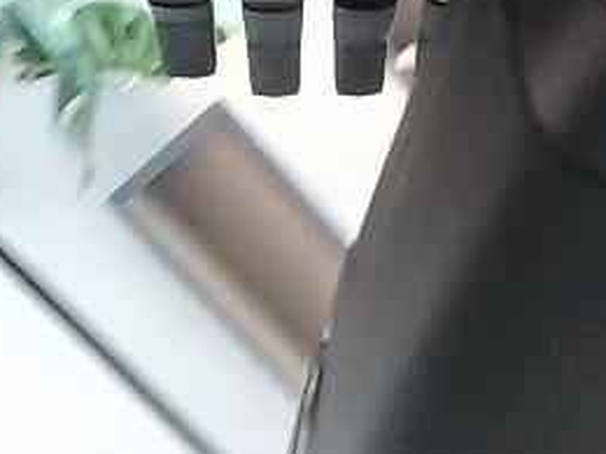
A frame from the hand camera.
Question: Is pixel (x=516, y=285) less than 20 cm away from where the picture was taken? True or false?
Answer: true

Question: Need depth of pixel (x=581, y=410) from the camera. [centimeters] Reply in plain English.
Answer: About 6.9 cm.

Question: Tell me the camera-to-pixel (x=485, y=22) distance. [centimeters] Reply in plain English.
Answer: The camera is 5.9 cm from pixel (x=485, y=22).

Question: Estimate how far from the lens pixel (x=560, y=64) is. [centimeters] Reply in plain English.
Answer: About 5.1 cm.

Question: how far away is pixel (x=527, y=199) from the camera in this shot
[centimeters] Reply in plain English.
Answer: Close to 5.7 cm.

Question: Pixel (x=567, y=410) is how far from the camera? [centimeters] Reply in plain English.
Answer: Somewhere near 6.9 cm.

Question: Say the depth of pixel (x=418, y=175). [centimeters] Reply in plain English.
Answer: 7.1 cm.

